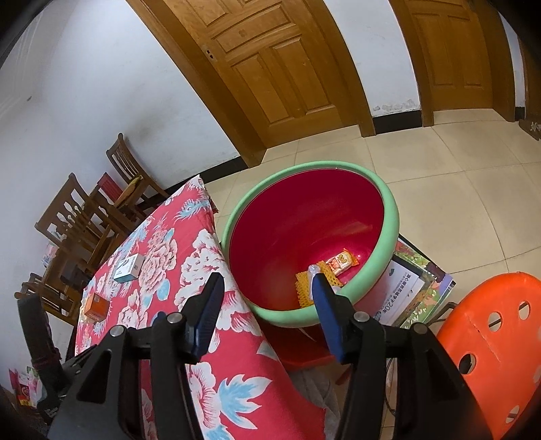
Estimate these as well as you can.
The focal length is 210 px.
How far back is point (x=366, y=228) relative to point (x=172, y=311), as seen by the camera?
13.4cm.

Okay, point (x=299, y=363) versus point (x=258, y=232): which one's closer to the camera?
Point (x=299, y=363).

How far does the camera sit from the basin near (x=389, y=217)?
18.1cm.

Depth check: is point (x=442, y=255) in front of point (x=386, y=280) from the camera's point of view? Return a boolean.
False

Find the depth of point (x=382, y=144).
104.7cm.

